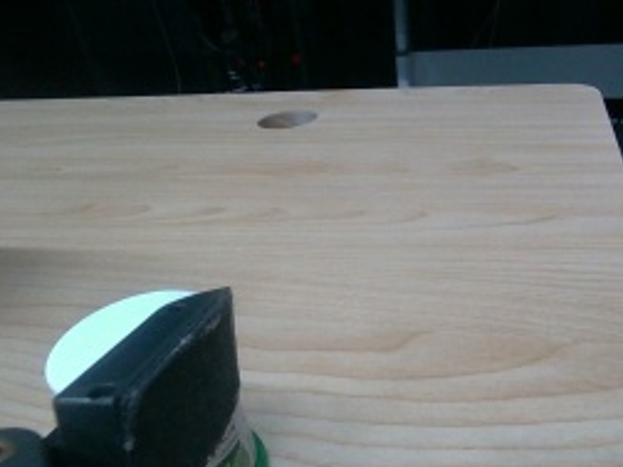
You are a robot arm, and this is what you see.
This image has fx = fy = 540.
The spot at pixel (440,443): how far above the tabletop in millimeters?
0
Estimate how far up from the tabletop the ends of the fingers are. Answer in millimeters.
60
